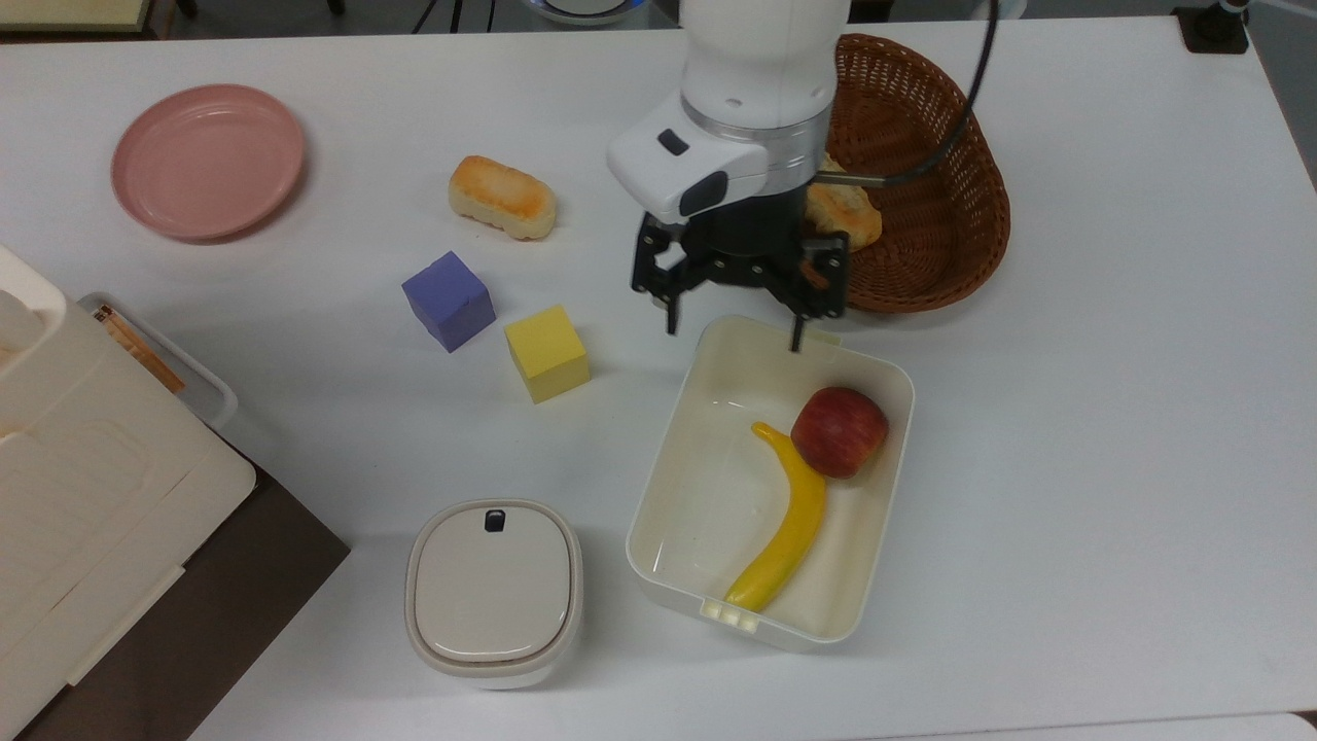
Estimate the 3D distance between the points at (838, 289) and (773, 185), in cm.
11.9
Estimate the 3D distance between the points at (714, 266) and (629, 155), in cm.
12.3
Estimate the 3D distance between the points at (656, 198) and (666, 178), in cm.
1.2
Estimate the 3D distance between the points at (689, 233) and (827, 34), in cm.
17.7
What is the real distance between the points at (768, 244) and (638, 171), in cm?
10.5
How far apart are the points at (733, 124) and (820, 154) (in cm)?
6.6
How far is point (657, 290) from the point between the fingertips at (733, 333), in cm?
7.1
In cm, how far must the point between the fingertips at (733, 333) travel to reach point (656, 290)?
7.1
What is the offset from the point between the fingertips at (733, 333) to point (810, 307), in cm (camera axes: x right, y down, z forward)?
4.9, -1.7, -5.1
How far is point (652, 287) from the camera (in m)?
0.656
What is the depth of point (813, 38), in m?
0.455
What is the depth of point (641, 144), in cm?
51.3
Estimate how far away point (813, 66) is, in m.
0.474
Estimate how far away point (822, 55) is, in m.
0.470
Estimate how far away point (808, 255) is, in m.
0.606
